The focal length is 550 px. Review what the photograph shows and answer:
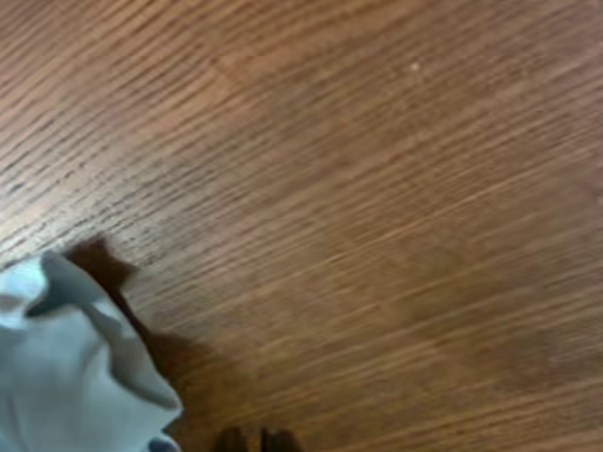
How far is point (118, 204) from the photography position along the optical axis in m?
0.145

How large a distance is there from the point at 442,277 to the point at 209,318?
6.1 cm

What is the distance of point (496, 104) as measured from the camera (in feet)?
0.408

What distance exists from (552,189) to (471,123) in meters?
0.023

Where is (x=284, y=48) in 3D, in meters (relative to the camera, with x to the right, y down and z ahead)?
(-0.004, -0.041, 0.131)

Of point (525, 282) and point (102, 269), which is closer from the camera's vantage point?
point (525, 282)

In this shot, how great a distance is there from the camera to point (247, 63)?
0.437 ft

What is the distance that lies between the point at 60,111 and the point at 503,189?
0.113 meters

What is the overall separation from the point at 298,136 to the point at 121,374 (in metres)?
0.076

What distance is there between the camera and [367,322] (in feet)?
0.451

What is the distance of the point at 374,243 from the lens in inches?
5.29

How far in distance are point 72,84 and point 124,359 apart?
0.074 meters

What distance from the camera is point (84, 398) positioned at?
0.137 m

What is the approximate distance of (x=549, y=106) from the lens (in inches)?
4.82

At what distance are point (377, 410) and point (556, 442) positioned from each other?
0.042 m

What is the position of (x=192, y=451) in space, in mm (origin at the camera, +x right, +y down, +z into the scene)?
(-31, 65, 153)

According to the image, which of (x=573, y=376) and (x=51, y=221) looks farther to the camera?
(x=51, y=221)

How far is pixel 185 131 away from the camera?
0.139 m

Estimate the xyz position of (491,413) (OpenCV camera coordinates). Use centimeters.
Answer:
(4.6, 4.6, 13.5)

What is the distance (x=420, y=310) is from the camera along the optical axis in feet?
0.442
